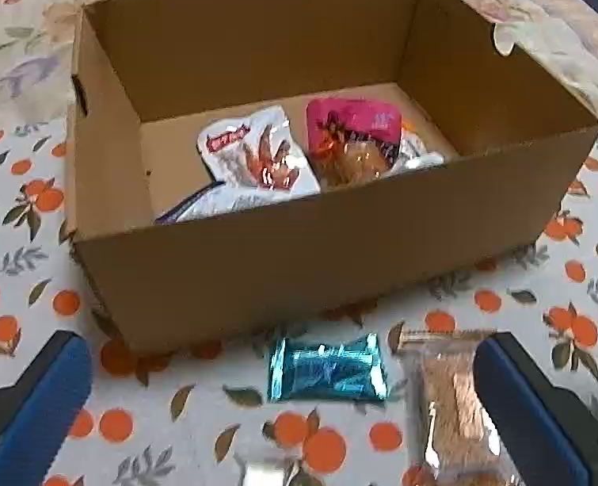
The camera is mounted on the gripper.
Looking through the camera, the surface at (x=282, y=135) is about 15.3 inches away.
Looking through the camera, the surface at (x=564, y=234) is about 14.5 inches away.
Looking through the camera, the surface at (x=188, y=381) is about 11.0 inches away.
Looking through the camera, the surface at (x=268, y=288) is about 10.1 inches away.
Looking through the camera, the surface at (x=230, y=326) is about 11.1 inches away.
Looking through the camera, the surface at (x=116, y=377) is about 10.8 inches away.
